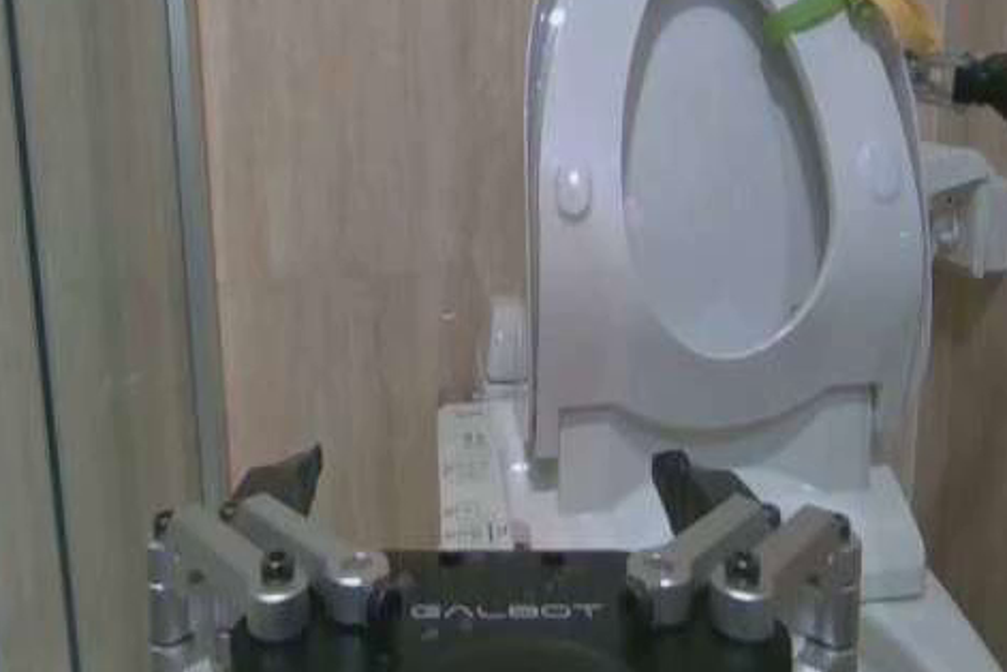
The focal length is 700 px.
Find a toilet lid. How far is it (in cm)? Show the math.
Location: (727, 253)
Endpoints: (526, 141), (915, 138)
Size in pixels = √((915 - 526)² + (141 - 138)²) = 389 px
Actual size ≈ 36.2 cm
Distance from the camera = focal length × actual size / size in pixels = 700 × 36.2 / 389 = 65.1 cm
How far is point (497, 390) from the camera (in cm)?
79.1
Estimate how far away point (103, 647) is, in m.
0.727
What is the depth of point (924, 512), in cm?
105.8
